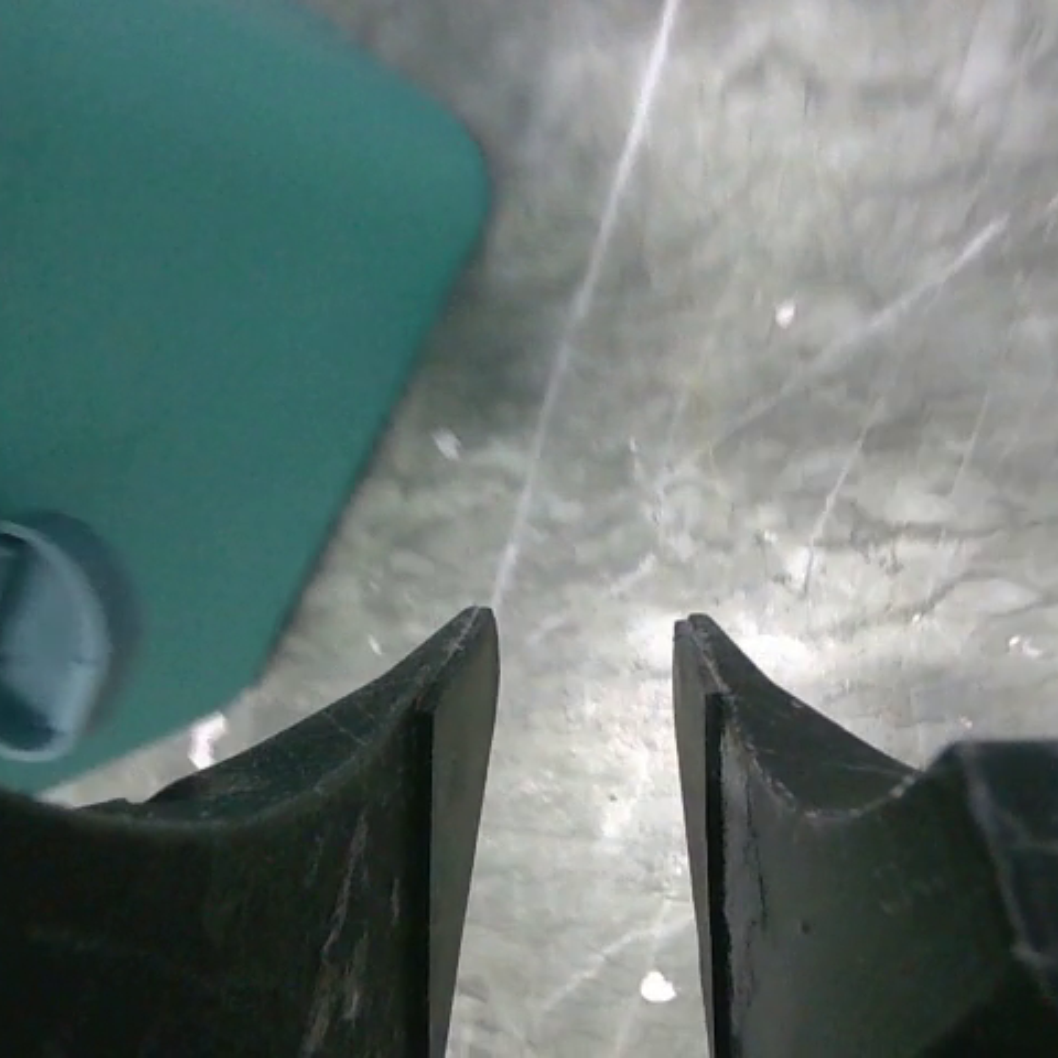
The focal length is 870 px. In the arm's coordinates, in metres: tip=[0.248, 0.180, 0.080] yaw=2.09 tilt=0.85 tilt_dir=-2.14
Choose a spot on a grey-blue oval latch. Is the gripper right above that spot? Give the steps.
Grey-blue oval latch: at (31, 622)
Where the gripper would land: (730, 556)
Offset right in the picture: about -0.094 m
Offset up in the picture: about -0.003 m
Picture right, in the arm's axes = (cos(yaw), sin(yaw)) = (cos(2.09), sin(2.09)) = (-0.496, 0.868)
Picture up, in the arm's axes = (-sin(yaw), cos(yaw)) = (-0.868, -0.496)
Move = offset right * picture right + offset up * picture up = -0.094 * (-0.496, 0.868) + (-0.003) * (-0.868, -0.496) = (0.049, -0.080) m
New position = tip + move = (0.248, 0.180) + (0.049, -0.080) = (0.297, 0.100) m
Length of the move = sqrt(0.049^2 + (-0.080)^2) = 0.094 m
Lined up (within 0.02 m)? 0.094 >= 0.02, so no
